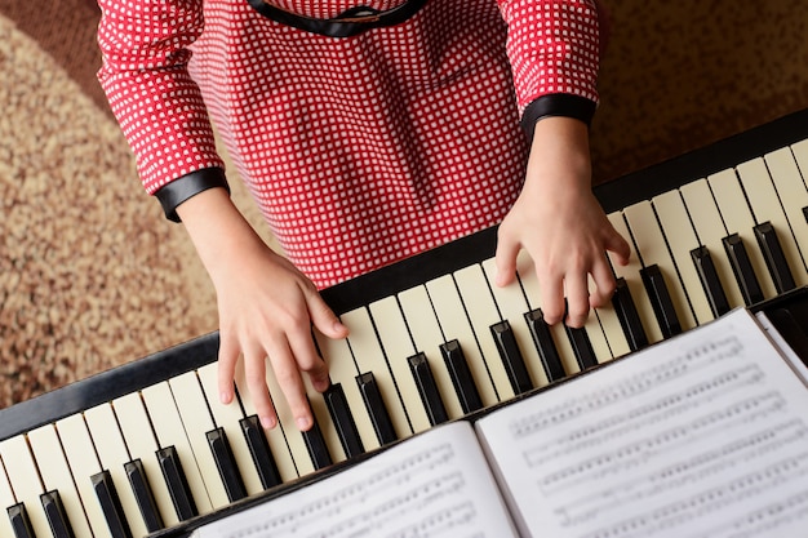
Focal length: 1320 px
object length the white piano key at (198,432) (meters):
0.14
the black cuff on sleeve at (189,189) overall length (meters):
0.08
